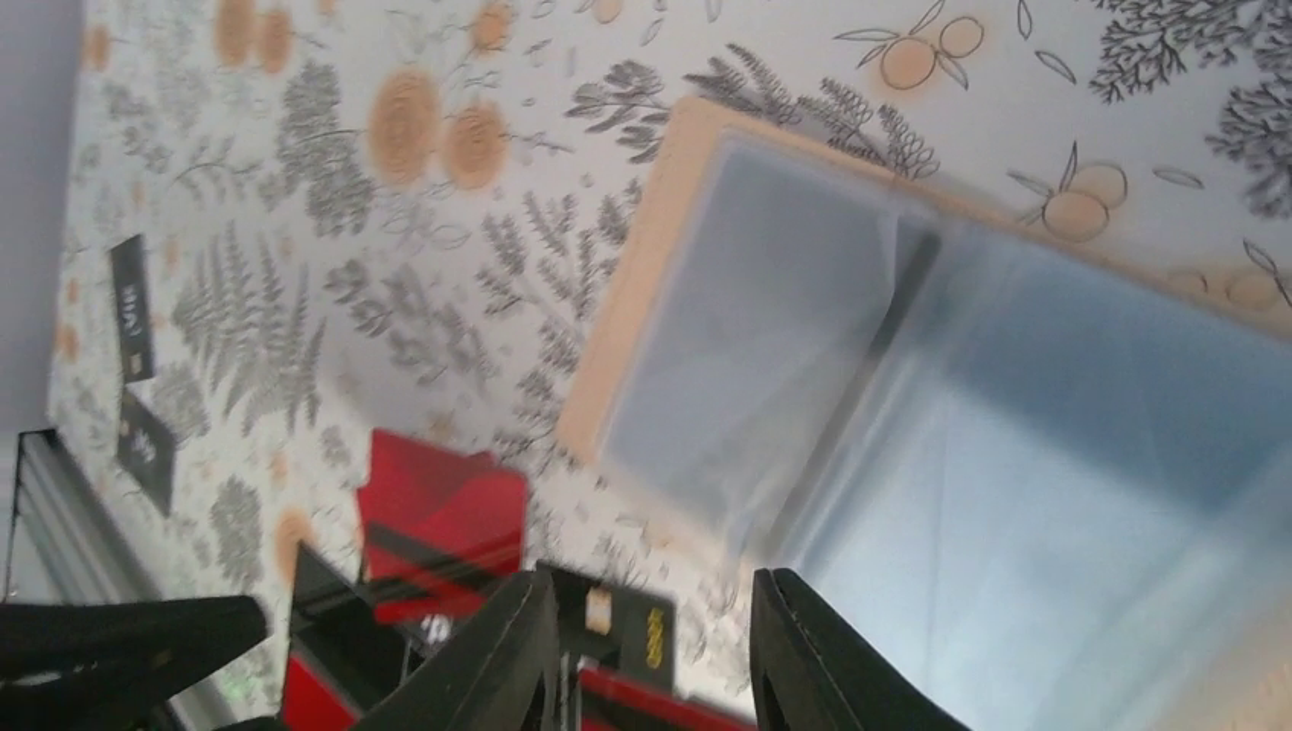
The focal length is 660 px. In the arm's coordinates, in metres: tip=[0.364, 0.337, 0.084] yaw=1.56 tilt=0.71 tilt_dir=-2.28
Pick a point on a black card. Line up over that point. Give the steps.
Black card: pixel (127, 255)
Where the gripper would land: (832, 510)
Gap right in the image: about -0.431 m
Gap up in the image: about 0.103 m
Image right, in the arm's axes = (cos(yaw), sin(yaw)) = (cos(1.56), sin(1.56)) = (0.011, 1.000)
Image up, in the arm's axes = (-sin(yaw), cos(yaw)) = (-1.000, 0.011)
Move = gap right * image right + gap up * image up = -0.431 * (0.011, 1.000) + 0.103 * (-1.000, 0.011) = (-0.108, -0.430) m
Target = tip + move = (0.364, 0.337) + (-0.108, -0.430) = (0.256, -0.093) m
Distance to move = sqrt((-0.108)^2 + (-0.430)^2) = 0.443 m
Already lined up (within 0.02 m)? 0.443 >= 0.02, so no
